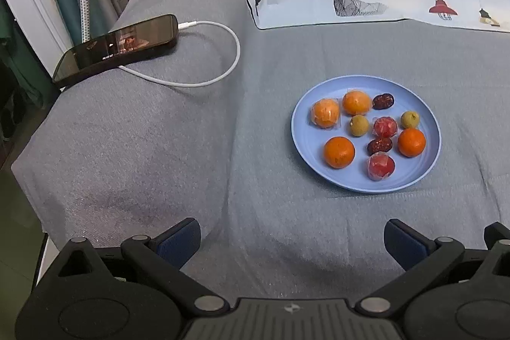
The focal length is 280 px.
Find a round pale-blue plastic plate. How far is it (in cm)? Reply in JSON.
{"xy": [303, 142], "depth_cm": 36.2}
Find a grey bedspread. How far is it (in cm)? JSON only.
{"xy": [158, 158], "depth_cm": 23.1}
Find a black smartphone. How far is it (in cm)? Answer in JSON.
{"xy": [116, 49], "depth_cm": 25.8}
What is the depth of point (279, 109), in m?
0.419
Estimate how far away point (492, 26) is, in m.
0.530
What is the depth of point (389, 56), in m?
0.478
